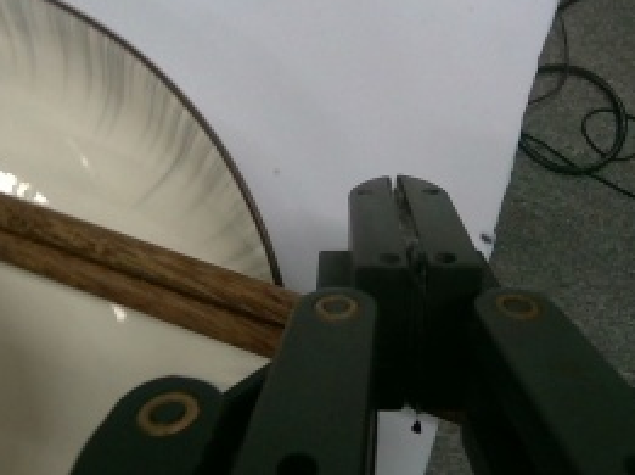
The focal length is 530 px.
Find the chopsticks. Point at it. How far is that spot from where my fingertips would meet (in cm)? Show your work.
Where the fingertips would meet: pixel (390, 232), depth ≈ 11.2 cm
Chopsticks: pixel (54, 239), depth ≈ 11.5 cm
Ahead = object depth - fingertip depth = 11.5 - 11.2 = 0.3 cm
Right of the fingertips ≈ -7.3 cm
Down from the fingertips ≈ 0.2 cm
Straight-line distance = √(ahead² + right² + down²) = √(0.3² + (-7.3)² + 0.2²) = 7.3 cm
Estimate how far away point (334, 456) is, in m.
0.049
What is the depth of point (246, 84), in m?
0.144
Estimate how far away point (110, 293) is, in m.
0.119
